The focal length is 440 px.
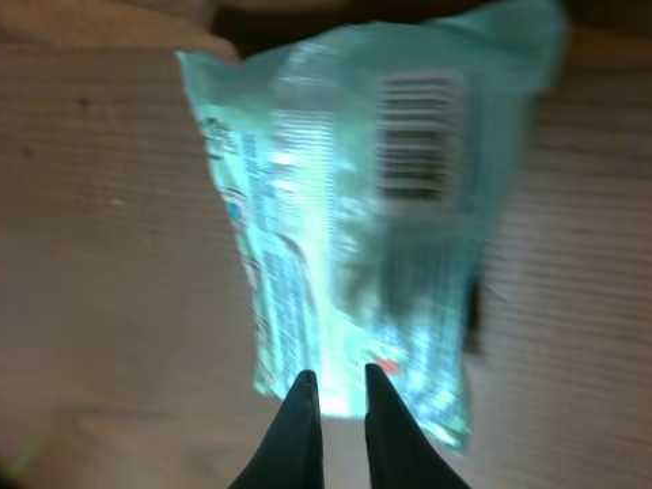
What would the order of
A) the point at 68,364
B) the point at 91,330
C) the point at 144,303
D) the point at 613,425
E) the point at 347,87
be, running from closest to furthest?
the point at 347,87 → the point at 613,425 → the point at 144,303 → the point at 91,330 → the point at 68,364

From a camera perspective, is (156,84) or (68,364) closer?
(156,84)

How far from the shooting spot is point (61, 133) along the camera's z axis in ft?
0.487

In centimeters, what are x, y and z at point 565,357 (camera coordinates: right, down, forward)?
(7.5, 3.5, 13.6)

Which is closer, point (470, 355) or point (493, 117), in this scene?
point (493, 117)

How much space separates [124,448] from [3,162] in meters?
0.188

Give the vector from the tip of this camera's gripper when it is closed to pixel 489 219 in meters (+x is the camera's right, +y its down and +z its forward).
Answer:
(0.042, -0.041, 0.018)

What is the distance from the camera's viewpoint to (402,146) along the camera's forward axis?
0.095 meters

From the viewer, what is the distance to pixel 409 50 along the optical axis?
0.089 metres

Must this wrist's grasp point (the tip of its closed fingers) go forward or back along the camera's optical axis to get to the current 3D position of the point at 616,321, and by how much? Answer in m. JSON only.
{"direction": "forward", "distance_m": 0.029}

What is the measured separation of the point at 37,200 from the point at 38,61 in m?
0.058

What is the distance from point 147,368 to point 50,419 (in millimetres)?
122

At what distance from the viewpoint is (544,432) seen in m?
0.156

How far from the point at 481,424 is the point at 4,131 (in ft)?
0.667

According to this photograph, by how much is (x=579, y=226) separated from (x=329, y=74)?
0.075m

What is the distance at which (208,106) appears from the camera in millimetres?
108

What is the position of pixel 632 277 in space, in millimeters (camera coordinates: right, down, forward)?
(82, 9, 116)

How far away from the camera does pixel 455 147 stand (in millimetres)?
97

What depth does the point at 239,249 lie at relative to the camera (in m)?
0.152

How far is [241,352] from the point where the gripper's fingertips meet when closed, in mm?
95

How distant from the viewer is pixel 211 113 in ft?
0.354

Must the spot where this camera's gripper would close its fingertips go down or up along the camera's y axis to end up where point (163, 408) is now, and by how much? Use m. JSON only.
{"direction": "down", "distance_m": 0.050}

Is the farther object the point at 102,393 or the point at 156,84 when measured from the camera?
the point at 102,393

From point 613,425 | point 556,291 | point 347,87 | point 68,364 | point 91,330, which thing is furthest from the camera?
point 68,364

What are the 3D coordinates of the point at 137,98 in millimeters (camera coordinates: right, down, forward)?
(-57, -44, 132)

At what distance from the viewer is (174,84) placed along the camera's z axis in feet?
0.413

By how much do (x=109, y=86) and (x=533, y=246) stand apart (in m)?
0.132
